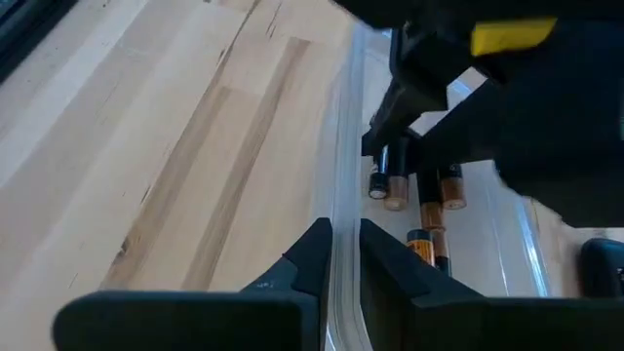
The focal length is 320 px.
### Estimate depth: point 521,121.
4.0 inches

### What's the camera's distance to point 541,81?
3.9 inches

### the depth at point 481,185?
8.7 inches

### how far away is point 481,185 from point 521,121
5.2 inches

### For this image, determine the depth of point 152,284.
7.1 inches

### Distance of point 505,204 from the lens?
8.5 inches

